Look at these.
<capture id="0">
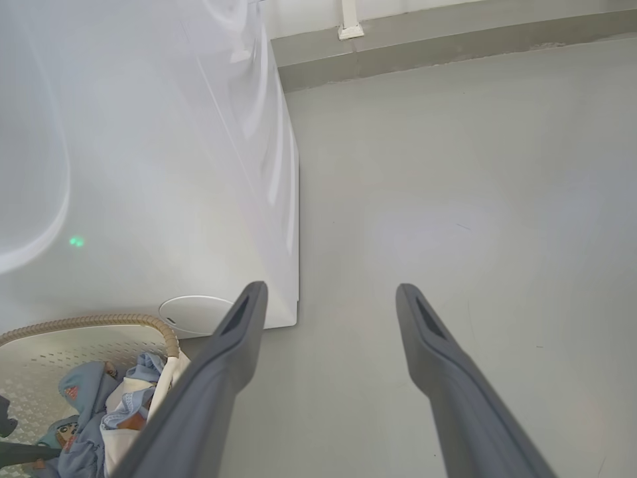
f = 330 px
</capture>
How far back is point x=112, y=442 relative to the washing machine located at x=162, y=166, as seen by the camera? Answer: 37 millimetres
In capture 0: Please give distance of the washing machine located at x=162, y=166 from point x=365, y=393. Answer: 323 millimetres
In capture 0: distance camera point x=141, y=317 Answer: 359 millimetres
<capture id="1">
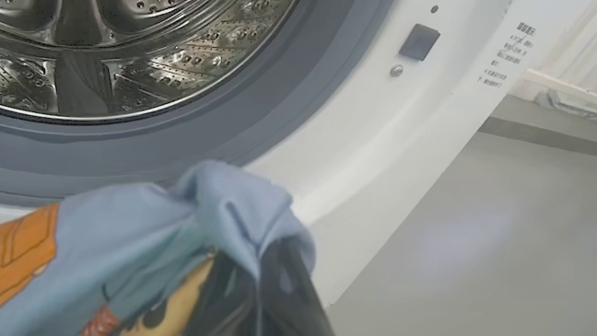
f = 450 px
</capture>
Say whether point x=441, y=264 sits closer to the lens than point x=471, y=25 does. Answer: no
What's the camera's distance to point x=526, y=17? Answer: 297 millimetres
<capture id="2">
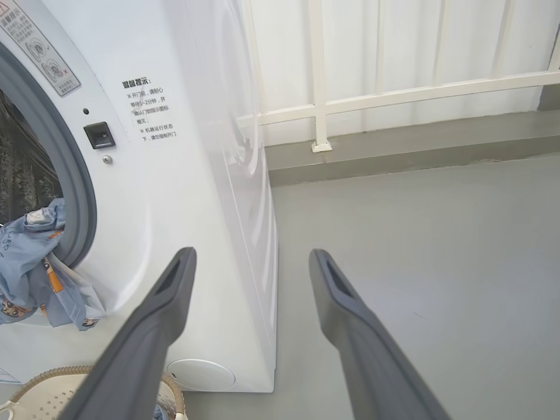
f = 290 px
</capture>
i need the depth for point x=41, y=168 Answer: 553 millimetres
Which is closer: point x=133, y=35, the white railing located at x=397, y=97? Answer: point x=133, y=35
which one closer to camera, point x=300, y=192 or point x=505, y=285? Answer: point x=505, y=285
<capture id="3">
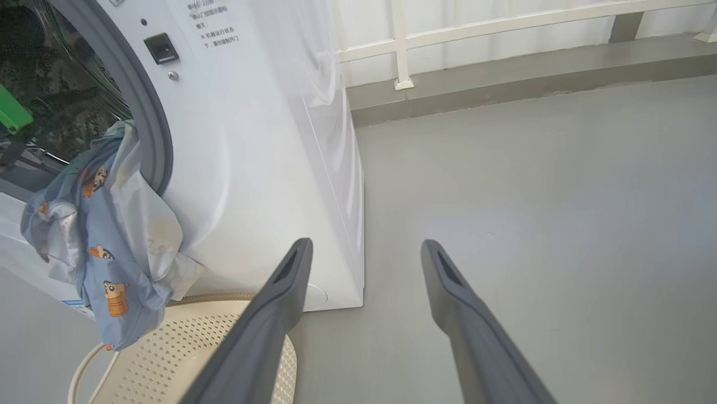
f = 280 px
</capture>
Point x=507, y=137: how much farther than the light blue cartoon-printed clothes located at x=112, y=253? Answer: 450 millimetres
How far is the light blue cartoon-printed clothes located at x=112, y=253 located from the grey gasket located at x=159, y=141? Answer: 157 millimetres
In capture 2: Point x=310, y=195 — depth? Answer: 948 millimetres
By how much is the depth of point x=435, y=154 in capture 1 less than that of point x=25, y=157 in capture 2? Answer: 163 millimetres
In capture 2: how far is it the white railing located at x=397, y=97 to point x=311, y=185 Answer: 370 millimetres
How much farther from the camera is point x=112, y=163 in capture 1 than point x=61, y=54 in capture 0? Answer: 119 millimetres
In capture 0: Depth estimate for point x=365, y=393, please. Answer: 380 millimetres
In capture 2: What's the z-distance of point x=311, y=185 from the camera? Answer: 1003 millimetres
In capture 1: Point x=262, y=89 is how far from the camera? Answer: 318 millimetres
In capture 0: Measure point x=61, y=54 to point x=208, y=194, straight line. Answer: 120 millimetres
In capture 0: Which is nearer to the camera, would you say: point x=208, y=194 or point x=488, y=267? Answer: point x=208, y=194
